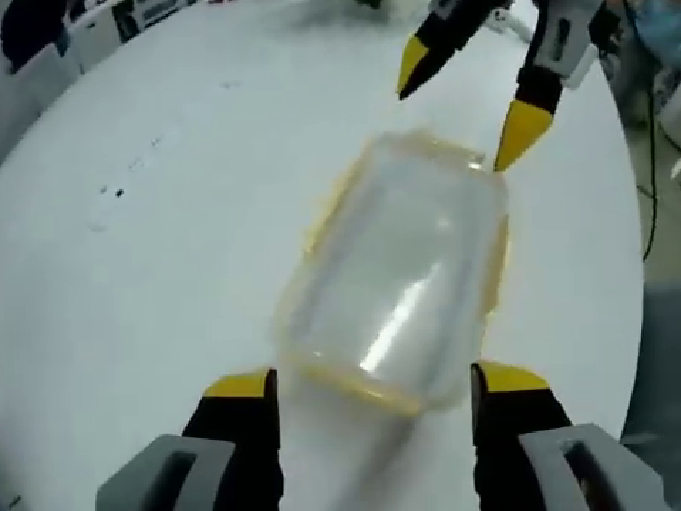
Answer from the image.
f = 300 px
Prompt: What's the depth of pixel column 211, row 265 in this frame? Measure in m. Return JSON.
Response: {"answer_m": 0.242}

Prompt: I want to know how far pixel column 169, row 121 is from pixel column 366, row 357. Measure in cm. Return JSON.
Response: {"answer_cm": 37.1}

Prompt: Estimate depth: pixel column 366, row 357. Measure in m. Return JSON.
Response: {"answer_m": 0.210}

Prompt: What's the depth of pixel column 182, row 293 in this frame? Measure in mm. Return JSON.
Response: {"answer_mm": 231}

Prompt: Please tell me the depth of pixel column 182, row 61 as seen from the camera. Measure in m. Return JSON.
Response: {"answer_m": 0.410}

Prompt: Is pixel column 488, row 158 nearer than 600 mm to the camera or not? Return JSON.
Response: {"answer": true}

